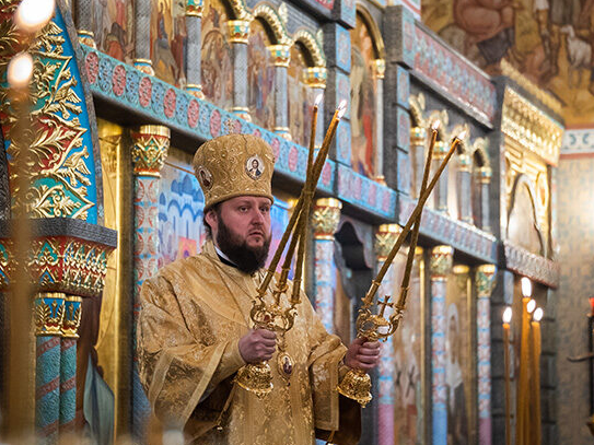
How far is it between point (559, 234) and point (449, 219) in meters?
9.76

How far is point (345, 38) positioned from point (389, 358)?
12.6 feet

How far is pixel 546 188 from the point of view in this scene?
36.7 m

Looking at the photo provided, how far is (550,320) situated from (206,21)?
1950cm

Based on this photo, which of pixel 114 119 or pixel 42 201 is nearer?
pixel 42 201

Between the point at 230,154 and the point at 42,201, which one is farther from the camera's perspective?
the point at 42,201

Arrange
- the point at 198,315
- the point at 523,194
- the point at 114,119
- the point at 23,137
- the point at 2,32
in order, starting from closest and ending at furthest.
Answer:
the point at 23,137, the point at 198,315, the point at 2,32, the point at 114,119, the point at 523,194

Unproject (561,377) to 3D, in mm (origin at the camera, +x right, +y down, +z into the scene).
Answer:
(3783, 2220, 36938)

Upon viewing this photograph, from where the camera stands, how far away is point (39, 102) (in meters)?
12.7

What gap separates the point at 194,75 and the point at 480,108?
1397cm

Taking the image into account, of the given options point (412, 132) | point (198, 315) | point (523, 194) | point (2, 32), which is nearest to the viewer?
point (198, 315)

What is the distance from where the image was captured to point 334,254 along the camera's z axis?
78.3ft

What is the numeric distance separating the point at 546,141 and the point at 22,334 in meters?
32.7

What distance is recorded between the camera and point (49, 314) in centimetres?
1275

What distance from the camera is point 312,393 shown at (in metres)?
9.29

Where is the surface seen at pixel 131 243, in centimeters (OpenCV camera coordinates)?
(-101, 13, 1585)

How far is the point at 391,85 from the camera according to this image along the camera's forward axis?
25.1m

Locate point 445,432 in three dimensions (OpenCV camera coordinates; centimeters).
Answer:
(162, 229, 2816)

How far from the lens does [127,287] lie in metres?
15.8

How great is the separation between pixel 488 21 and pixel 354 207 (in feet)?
49.5

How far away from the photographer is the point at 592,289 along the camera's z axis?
37.2 metres

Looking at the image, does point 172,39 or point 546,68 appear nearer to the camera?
point 172,39

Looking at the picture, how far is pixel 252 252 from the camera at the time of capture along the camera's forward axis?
30.2 feet
